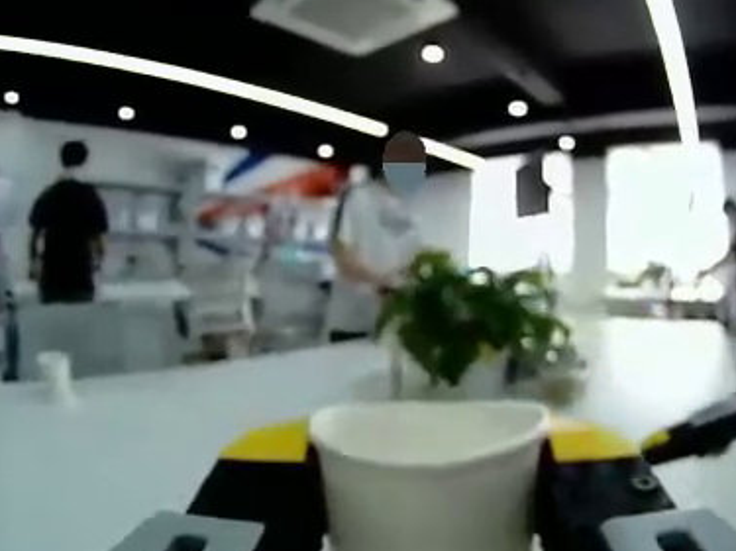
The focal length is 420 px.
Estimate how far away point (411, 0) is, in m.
2.05
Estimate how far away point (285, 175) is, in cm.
580.2
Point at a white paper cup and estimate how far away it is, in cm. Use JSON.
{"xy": [428, 481], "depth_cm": 7.4}
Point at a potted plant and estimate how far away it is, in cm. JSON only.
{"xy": [460, 322], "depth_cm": 74.6}
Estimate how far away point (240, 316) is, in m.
2.70
